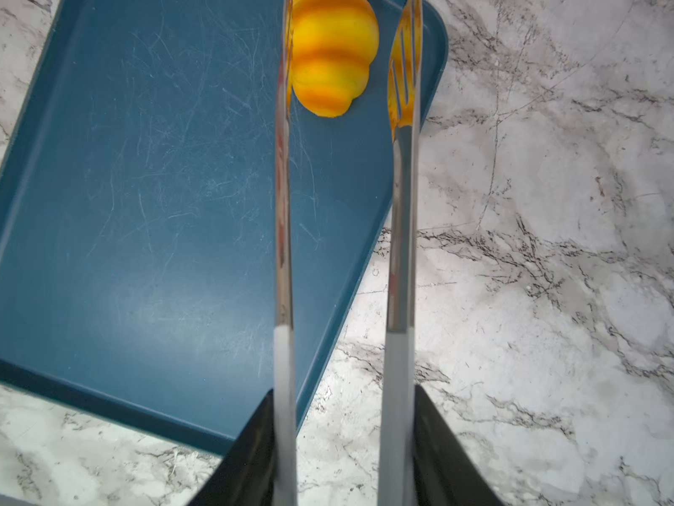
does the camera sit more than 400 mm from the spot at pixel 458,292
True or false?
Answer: false
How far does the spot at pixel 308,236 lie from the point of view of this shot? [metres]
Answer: 0.237 m
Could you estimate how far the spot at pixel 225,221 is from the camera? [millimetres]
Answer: 230 mm
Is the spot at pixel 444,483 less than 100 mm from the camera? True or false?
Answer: true
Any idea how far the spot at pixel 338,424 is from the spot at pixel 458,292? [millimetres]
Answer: 156 mm
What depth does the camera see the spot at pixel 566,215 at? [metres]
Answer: 0.259 m
